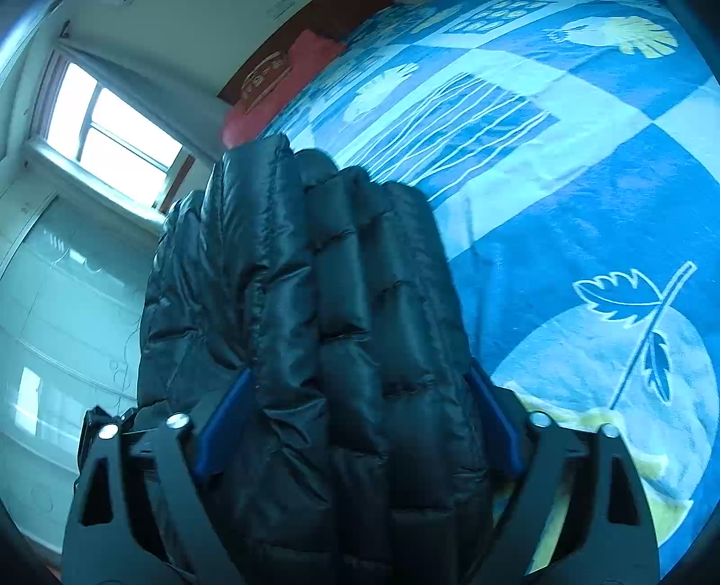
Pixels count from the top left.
- Report the depth value at point (226,117).
a) 1276 millimeters
b) 636 millimeters
- a) 1276 millimeters
- Tell me the distance from the camera to point (444,450).
a) 77 millimeters
b) 117 millimeters
- a) 77 millimeters
- Work out whether the red pillow located at (270,86) or point (555,127) is the more distant one.
a) point (555,127)
b) the red pillow located at (270,86)
- b) the red pillow located at (270,86)
- For this image, determine the depth of point (511,99).
a) 62 millimeters
b) 288 millimeters
c) 29 millimeters
d) 134 millimeters
- d) 134 millimeters
